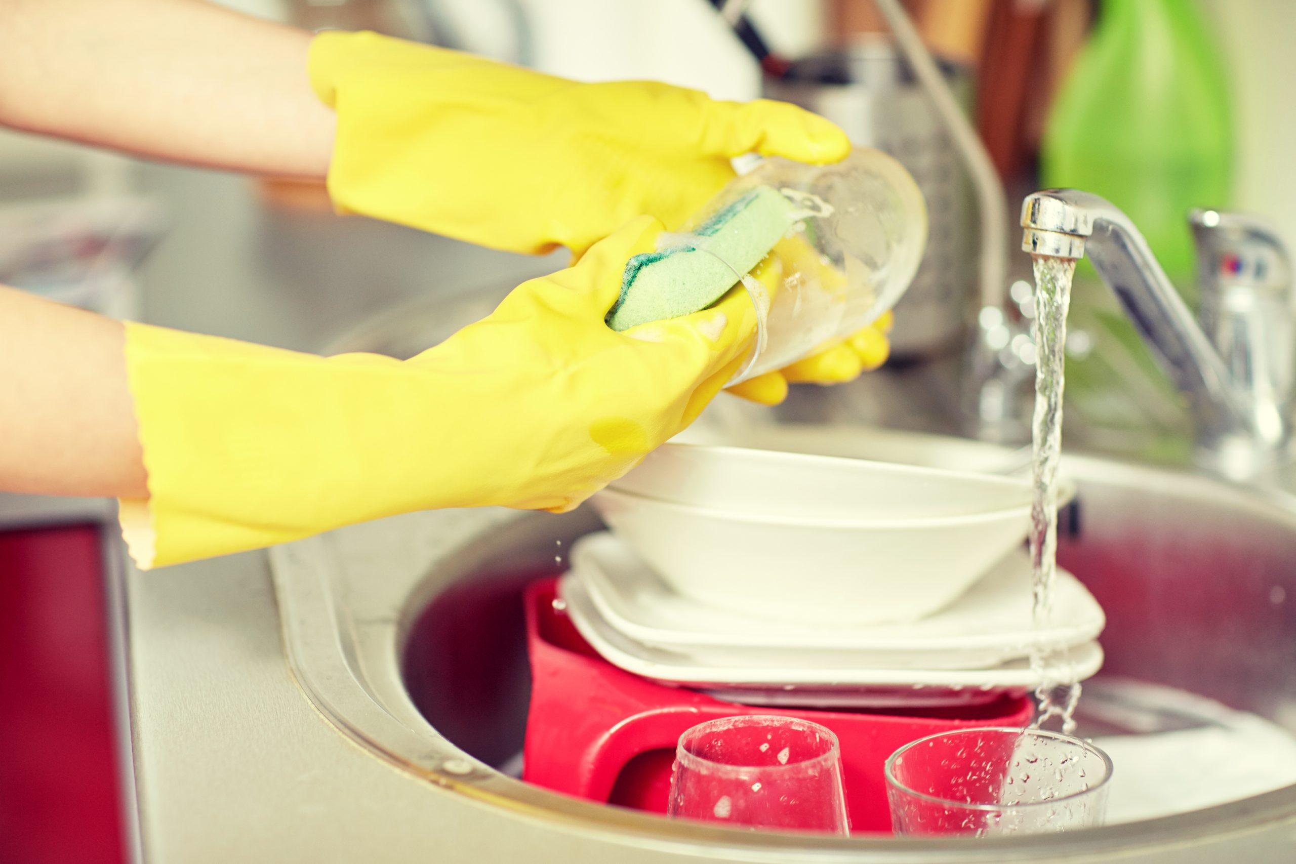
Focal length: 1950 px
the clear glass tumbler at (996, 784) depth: 0.694 m
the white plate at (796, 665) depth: 0.750 m
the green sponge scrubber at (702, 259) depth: 0.708 m
